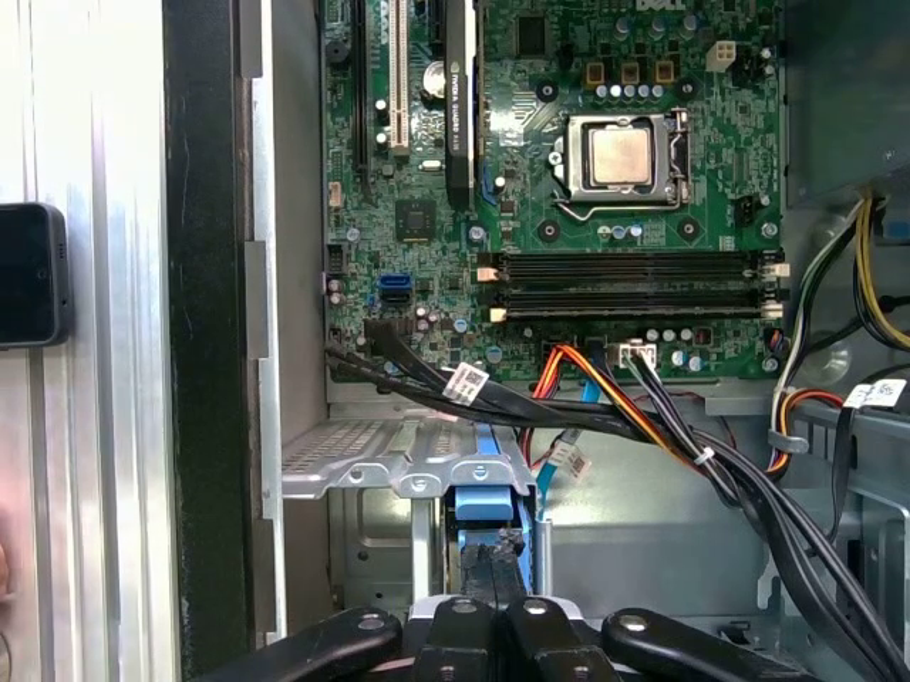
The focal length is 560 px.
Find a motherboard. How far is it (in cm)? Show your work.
Pixel: (555, 174)
Endpoints: (326, 190), (779, 190)
Apparent size = 779 − 326 = 453 px
True size ≈ 24.3 cm
Depth = focal length × true size / apparent size = 560 × 24.3 / 453 = 30.0 cm
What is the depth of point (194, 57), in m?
0.144
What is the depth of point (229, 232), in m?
0.146
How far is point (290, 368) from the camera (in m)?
0.237
